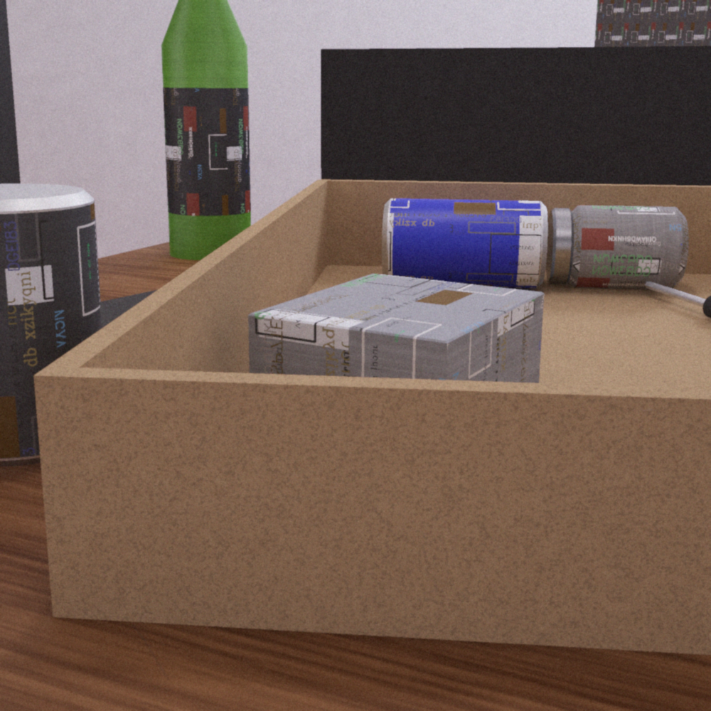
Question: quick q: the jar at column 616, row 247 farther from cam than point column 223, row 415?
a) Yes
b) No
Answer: a) Yes

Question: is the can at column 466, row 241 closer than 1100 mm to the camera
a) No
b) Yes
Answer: b) Yes

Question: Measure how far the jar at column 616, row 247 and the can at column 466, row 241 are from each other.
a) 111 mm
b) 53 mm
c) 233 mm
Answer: a) 111 mm

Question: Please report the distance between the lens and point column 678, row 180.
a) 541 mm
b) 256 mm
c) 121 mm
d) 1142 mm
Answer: d) 1142 mm

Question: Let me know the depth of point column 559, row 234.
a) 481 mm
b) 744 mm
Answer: b) 744 mm

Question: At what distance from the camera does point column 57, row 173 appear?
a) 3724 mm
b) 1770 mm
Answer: a) 3724 mm

